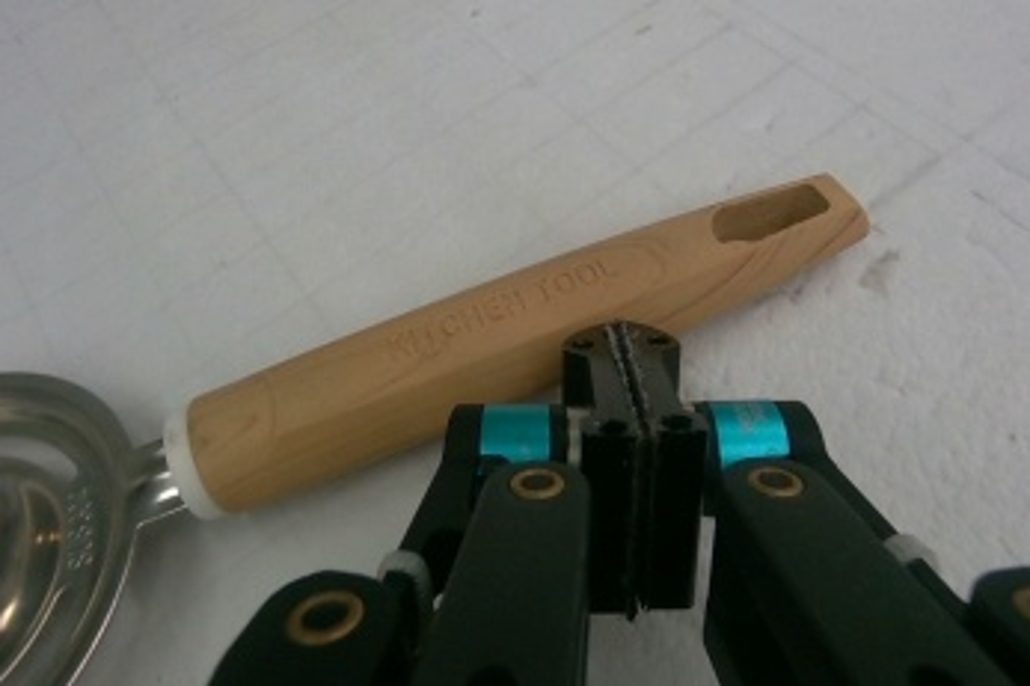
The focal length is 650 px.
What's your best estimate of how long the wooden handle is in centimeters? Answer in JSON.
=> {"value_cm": 11.9}
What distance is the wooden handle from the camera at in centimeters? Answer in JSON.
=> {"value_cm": 10.4}
